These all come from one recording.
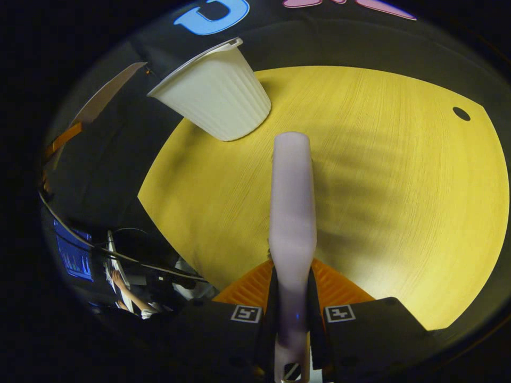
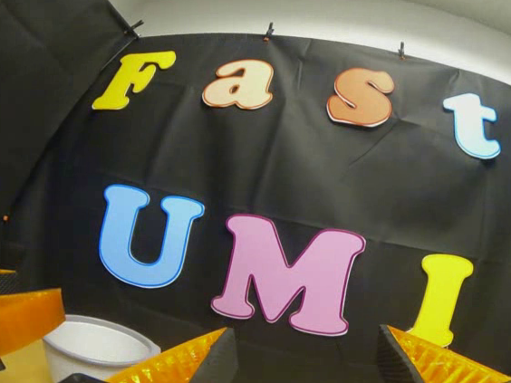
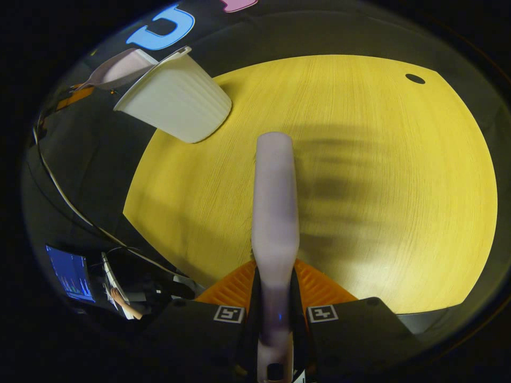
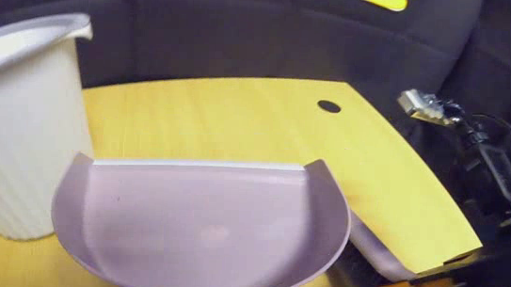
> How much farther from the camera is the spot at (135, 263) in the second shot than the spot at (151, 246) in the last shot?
20.3 in
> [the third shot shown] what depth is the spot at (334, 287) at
3.3 in
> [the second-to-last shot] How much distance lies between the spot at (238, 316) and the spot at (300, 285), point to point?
2.0 in
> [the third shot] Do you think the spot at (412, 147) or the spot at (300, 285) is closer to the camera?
the spot at (300, 285)
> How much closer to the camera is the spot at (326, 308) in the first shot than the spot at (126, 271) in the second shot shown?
23.7 in
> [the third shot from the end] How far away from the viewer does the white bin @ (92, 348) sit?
17.1 in
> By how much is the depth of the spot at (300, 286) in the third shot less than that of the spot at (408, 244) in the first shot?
2.0 in
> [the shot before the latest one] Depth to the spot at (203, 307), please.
2.6 in
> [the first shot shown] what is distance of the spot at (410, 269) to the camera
5.0 in
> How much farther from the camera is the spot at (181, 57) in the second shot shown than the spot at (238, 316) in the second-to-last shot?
33.6 in
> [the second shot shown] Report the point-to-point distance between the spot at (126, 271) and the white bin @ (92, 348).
10.2 in
